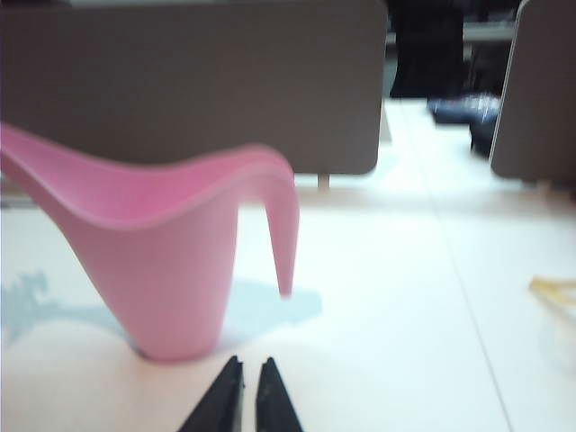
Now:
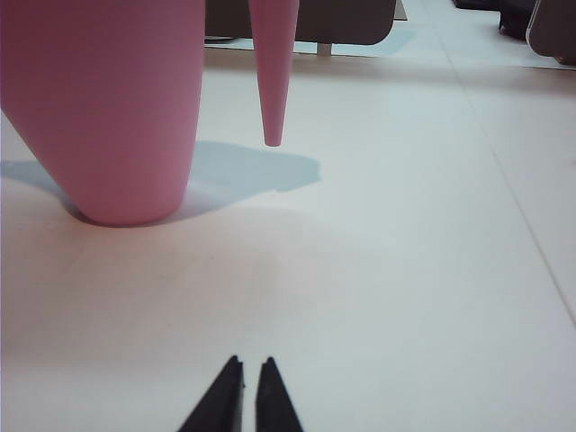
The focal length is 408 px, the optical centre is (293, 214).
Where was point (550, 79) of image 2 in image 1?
[512, 202]
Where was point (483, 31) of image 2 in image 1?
[458, 152]
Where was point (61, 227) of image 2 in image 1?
[129, 365]
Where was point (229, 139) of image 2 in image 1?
[250, 275]
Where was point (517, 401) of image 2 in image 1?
out of view
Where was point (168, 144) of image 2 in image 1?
[212, 310]
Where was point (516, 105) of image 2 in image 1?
[481, 230]
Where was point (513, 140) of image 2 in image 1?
[477, 267]
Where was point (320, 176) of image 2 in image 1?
[322, 309]
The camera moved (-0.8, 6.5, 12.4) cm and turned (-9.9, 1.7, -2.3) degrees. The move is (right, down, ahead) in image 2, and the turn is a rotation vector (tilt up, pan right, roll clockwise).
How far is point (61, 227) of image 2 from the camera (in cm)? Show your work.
Match in image 1: (129, 365)
Lens distortion: small
With the camera's turn undone = (129, 365) rotated by (9.9, -1.7, 2.3) degrees = (118, 284)
Shift in x = 118 - 61 = 57 px
Pixels from centre = 118 - 293 = -175 px
Depth = (focal length * move right - pixels from centre * move ahead) / shift = (408 * (-0.8) - (-175) * 12.4) / 57 = (-326.4 - (-2170)) / 57 = 1843.6 / 57 = 32.3 cm
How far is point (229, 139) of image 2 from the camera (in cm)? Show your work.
Match in image 1: (250, 275)
Lens distortion: small
With the camera's turn undone = (250, 275) rotated by (9.9, -1.7, 2.3) degrees = (237, 202)
Shift in y = 202 - 139 = 63 px
Pixels from centre = 202 - 214 = -12 px
Depth = (focal length * move down - pixels from centre * move ahead) / shift = (408 * 6.5 - (-12) * 12.4) / 63 = (2652 - (-148.8)) / 63 = 2800.8 / 63 = 44.5 cm
